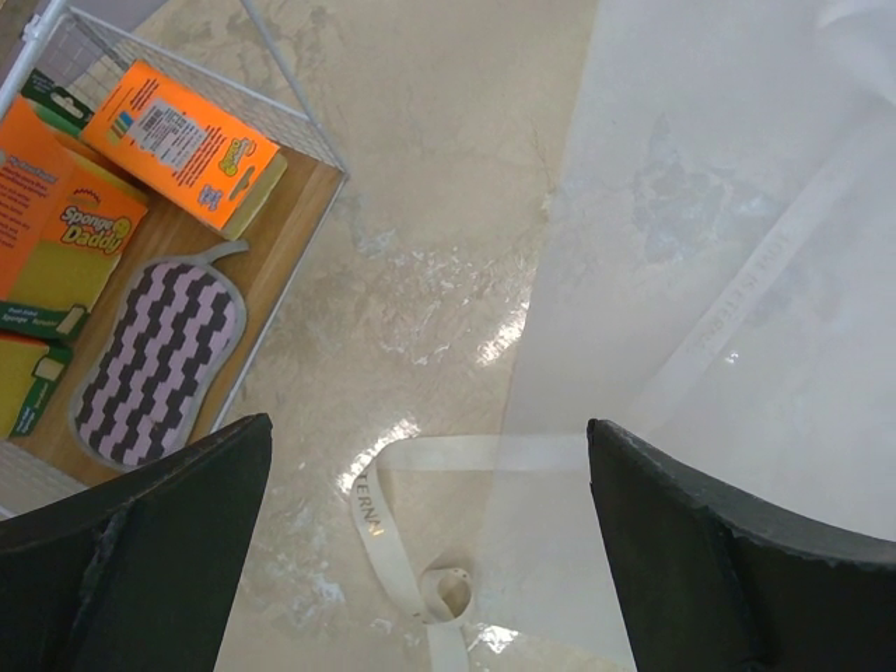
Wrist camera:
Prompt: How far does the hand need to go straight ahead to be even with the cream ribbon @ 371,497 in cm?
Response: About 8.9 centimetres along the axis.

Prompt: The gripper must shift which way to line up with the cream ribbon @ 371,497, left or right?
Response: Left, that's it.

